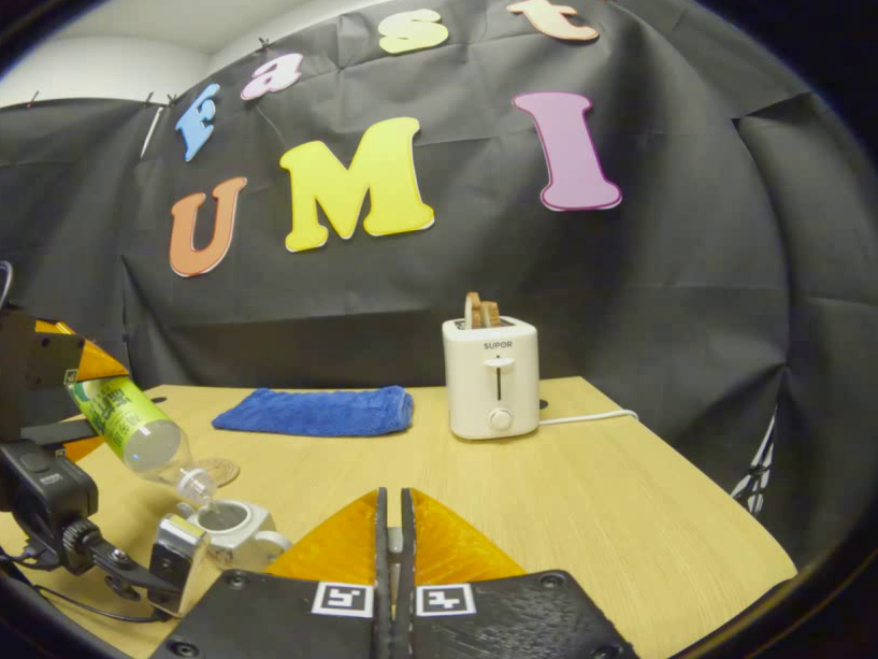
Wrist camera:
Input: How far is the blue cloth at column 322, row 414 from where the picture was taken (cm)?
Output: 55.4 cm
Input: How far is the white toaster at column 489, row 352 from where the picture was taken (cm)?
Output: 41.4 cm
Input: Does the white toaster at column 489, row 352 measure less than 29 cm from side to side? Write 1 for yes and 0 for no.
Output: 1
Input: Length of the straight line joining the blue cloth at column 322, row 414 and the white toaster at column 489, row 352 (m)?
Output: 0.305 m
